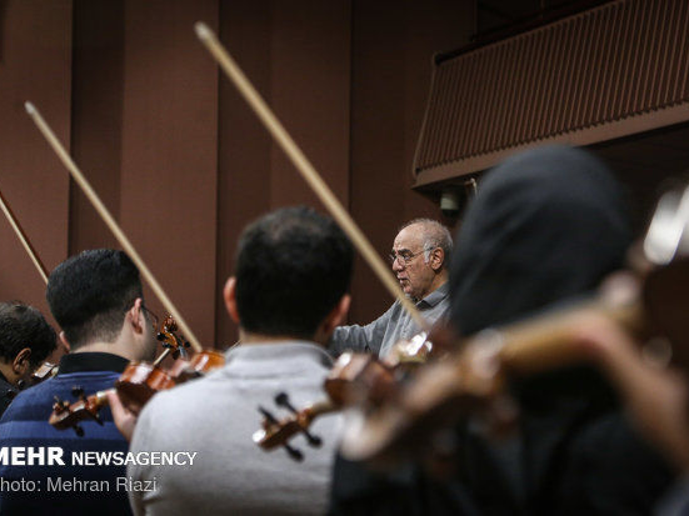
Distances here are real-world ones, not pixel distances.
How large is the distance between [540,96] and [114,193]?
2.95 meters

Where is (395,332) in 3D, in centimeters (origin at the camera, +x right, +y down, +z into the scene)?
(24, 36, 463)

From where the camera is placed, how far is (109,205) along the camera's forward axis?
6423 mm

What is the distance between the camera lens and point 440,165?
700 cm

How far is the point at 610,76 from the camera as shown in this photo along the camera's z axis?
630cm

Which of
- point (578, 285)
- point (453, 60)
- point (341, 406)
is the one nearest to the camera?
point (578, 285)

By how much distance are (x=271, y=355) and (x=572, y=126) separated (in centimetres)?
518

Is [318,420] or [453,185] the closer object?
[318,420]

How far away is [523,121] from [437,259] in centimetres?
231

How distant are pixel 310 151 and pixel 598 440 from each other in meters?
5.90

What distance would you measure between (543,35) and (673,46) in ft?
3.39

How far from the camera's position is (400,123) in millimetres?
7166

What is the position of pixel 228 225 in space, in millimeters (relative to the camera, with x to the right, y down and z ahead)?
(-788, -220, 6618)

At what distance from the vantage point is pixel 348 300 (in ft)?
5.59

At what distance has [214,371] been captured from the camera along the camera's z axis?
5.55ft

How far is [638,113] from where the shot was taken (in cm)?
606

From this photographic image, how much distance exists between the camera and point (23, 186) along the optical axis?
616cm

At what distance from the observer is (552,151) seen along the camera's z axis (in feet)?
3.65

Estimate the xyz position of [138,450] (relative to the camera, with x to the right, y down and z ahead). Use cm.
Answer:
(-36, 34, 170)

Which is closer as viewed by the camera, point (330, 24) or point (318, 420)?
point (318, 420)

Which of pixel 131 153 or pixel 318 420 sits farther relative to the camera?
pixel 131 153

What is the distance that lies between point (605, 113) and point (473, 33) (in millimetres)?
1531

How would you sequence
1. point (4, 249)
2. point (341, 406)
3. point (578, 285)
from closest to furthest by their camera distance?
point (578, 285) → point (341, 406) → point (4, 249)
